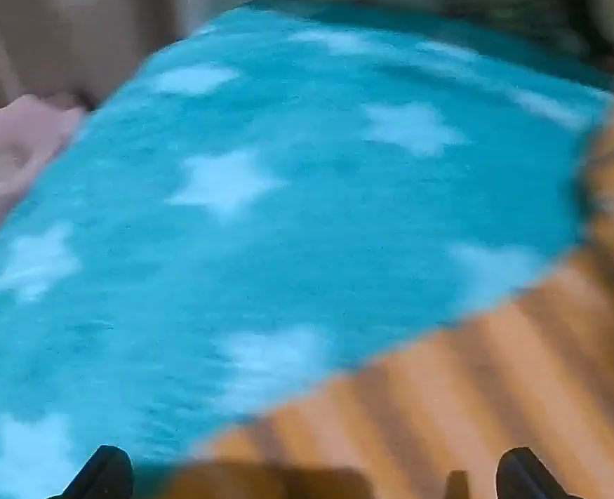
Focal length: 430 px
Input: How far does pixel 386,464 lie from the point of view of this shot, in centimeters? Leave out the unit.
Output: 12.9
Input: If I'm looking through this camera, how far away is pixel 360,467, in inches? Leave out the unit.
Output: 5.1
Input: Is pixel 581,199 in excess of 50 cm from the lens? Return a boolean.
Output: false
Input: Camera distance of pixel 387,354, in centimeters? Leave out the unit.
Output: 15.5
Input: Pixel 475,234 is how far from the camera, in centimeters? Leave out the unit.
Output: 18.9
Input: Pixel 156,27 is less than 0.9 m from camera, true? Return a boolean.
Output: true
